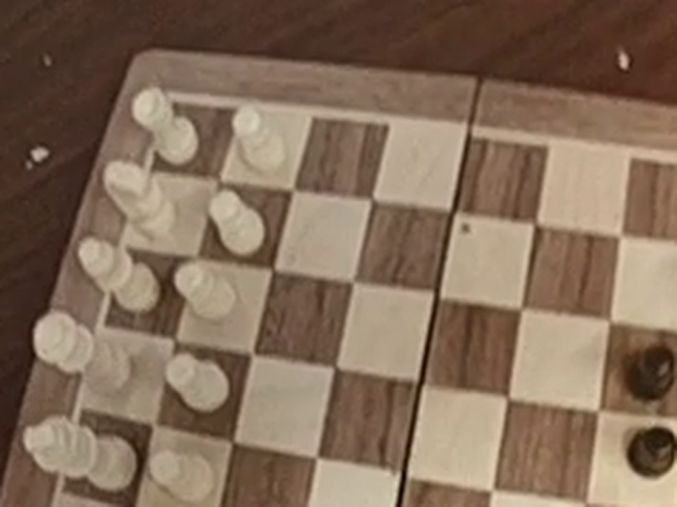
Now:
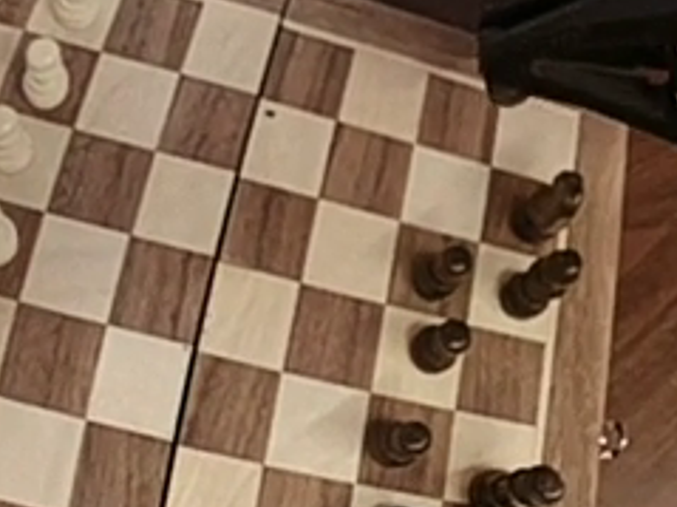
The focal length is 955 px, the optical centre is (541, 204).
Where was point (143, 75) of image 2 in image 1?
[335, 207]
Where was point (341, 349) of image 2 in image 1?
[554, 462]
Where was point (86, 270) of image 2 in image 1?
[294, 406]
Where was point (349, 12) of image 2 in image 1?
[540, 107]
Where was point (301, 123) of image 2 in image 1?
[499, 232]
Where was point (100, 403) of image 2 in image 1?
out of view
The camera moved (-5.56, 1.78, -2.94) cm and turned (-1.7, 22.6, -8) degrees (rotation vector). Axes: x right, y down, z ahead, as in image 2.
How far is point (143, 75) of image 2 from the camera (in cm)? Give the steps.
Same point in image 1: (335, 207)
Lens distortion: too large to triangulate
Depth ≈ 30.8 cm
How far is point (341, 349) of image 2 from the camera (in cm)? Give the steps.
Same point in image 1: (554, 462)
Lens distortion: too large to triangulate
Depth ≈ 30.4 cm
